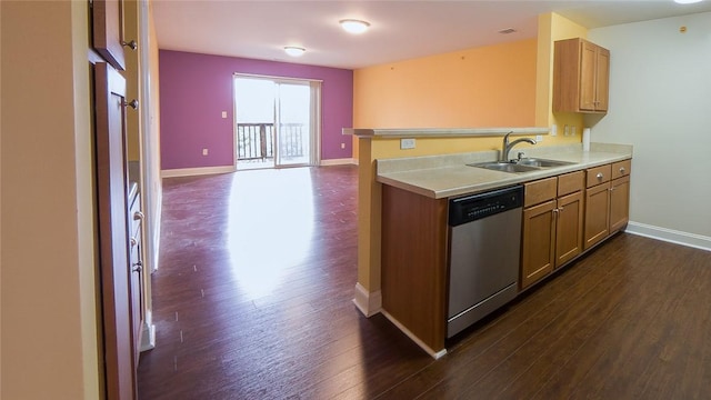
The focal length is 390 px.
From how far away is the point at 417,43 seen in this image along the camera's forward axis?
19.8 feet

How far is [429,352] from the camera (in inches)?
79.5

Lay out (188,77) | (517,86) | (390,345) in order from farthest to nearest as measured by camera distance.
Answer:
(188,77)
(517,86)
(390,345)

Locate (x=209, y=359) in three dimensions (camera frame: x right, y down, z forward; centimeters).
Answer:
(-72, 79, 193)

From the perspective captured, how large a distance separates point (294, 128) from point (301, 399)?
8.06 m

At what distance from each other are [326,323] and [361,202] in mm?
748

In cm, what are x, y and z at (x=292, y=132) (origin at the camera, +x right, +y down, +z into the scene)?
(-148, -158, 924)

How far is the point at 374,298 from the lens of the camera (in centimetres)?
242

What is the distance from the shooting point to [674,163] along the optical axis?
3.90 metres

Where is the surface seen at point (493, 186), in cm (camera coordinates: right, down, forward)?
(76, -8, 215)

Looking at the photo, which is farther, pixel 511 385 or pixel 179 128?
pixel 179 128

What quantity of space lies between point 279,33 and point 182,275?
153 inches

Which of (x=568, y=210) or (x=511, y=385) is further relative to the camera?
(x=568, y=210)

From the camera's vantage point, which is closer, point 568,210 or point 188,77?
point 568,210

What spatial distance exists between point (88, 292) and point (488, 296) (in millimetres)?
1978

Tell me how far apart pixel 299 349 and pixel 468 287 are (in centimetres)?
95

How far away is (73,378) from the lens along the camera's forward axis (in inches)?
28.6

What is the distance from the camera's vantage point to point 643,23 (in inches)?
156

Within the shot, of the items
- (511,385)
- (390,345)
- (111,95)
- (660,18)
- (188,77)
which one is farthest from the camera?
(188,77)

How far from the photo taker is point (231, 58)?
7.85m

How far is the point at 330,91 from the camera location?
9.23 meters

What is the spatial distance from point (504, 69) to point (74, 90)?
246 inches

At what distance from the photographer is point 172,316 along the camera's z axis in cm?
234
